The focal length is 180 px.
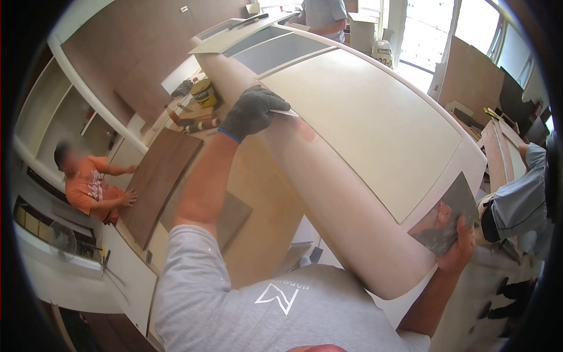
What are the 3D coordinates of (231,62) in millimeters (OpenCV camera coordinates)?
(-235, -497, 638)

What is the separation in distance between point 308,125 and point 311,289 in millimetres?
357

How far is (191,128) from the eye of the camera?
40.26 inches

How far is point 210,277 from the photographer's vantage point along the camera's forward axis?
232mm

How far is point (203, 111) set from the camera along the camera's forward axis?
41.35 inches

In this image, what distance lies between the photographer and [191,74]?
212.9cm

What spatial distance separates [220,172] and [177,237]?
154mm

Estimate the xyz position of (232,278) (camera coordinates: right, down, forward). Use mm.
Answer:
(-215, 414, 630)

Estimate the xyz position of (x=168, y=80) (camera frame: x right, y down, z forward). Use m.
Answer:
(-1.463, -1.221, 1.662)

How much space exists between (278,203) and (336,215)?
17.43 inches

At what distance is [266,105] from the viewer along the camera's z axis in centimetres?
35.9

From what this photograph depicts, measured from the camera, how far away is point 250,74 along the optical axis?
1.839 ft

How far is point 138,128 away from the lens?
1.497 m

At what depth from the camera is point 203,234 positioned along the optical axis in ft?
0.957

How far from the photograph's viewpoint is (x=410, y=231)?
241 millimetres

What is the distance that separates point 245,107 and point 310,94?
21.1 cm

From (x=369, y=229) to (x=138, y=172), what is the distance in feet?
4.587

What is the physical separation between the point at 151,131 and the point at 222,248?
1727 millimetres
